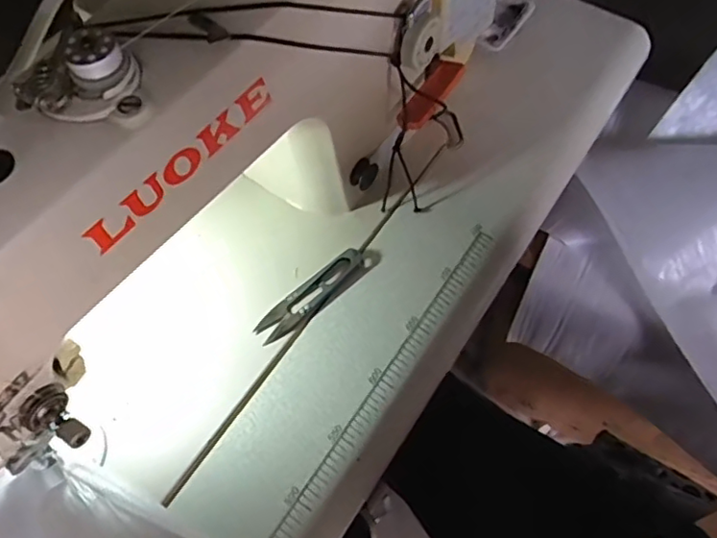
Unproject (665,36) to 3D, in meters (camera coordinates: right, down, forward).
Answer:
(0.416, -0.314, 0.786)

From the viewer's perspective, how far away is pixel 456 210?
0.52 metres

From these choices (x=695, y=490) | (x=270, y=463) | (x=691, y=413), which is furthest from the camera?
(x=691, y=413)

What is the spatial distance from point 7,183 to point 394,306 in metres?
0.28

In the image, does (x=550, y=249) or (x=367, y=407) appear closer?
(x=367, y=407)

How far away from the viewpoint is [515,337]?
84.2 centimetres

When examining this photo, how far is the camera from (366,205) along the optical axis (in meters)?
0.52

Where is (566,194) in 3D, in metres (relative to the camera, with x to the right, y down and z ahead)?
(0.249, -0.089, 0.704)

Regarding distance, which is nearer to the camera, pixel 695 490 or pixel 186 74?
pixel 186 74

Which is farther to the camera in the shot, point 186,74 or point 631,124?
point 631,124

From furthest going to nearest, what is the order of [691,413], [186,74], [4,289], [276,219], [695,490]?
[691,413]
[695,490]
[276,219]
[186,74]
[4,289]

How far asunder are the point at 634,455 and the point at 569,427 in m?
0.47

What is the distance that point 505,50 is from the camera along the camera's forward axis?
2.019 ft

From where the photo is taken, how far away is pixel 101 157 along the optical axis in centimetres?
29.2

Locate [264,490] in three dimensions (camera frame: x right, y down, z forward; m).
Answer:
(-0.065, 0.154, 0.425)

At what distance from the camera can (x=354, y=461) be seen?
43.0 centimetres

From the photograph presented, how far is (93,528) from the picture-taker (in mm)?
413

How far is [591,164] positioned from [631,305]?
0.792ft

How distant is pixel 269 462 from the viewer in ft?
1.43

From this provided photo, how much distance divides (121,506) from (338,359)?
0.18m

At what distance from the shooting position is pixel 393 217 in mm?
519

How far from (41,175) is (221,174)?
0.09m

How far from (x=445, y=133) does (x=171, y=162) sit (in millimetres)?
308
